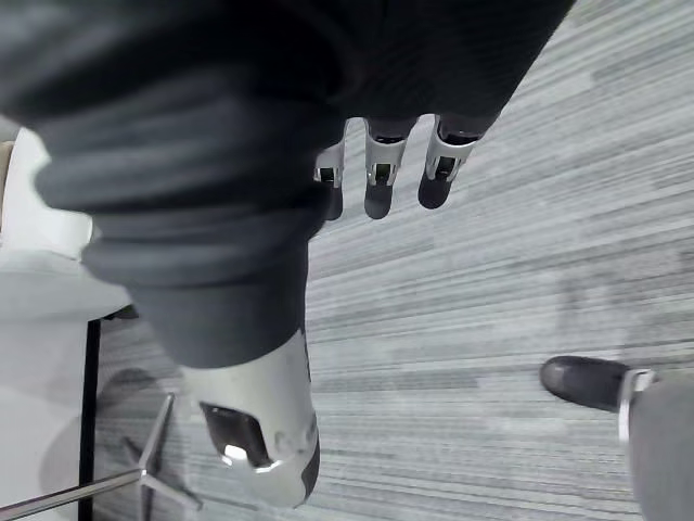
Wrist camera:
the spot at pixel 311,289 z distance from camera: 756 millimetres
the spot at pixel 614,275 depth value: 468 millimetres
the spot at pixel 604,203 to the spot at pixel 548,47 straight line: 305 millimetres
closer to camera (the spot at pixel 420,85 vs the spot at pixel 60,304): The spot at pixel 420,85
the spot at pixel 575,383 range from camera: 451 millimetres
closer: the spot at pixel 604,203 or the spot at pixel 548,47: The spot at pixel 604,203
